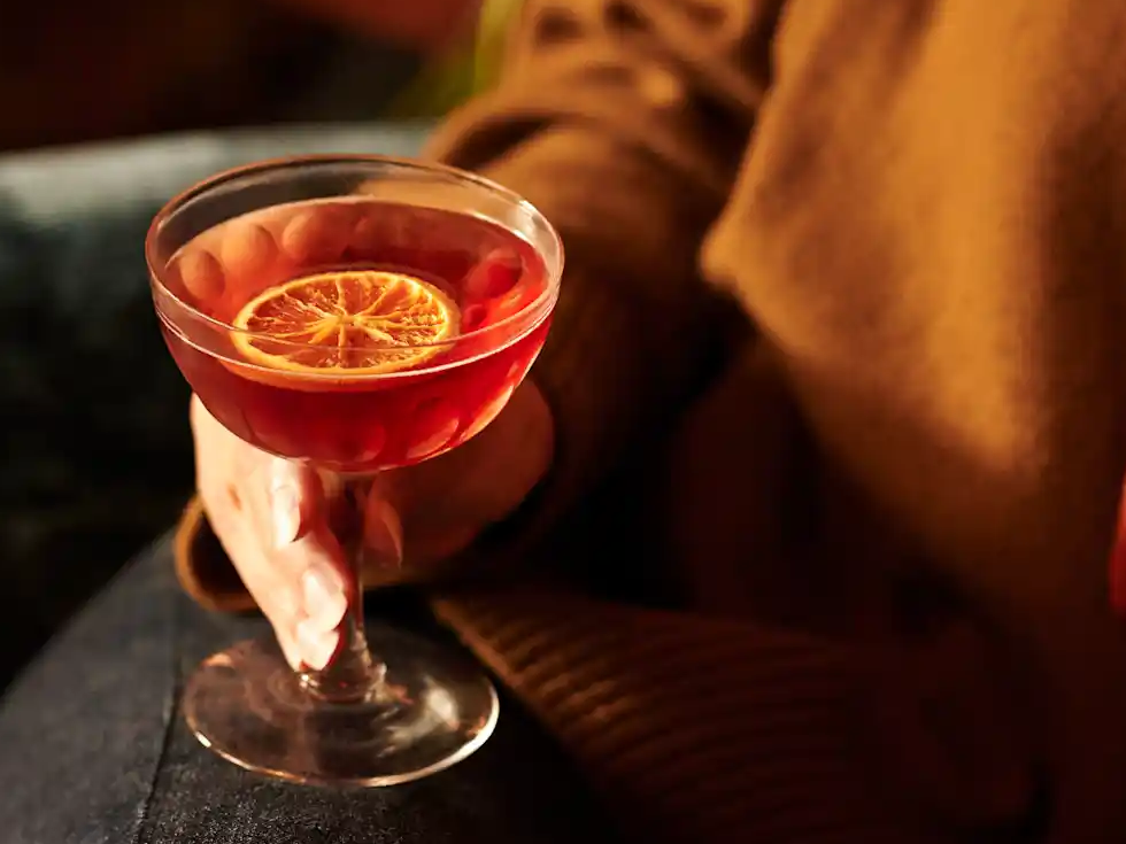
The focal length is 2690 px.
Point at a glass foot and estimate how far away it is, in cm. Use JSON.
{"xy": [344, 735], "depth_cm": 61.9}
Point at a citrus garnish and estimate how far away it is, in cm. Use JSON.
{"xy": [346, 323], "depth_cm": 57.6}
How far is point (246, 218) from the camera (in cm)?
60.8
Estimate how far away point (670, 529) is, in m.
0.711
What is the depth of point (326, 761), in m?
0.607
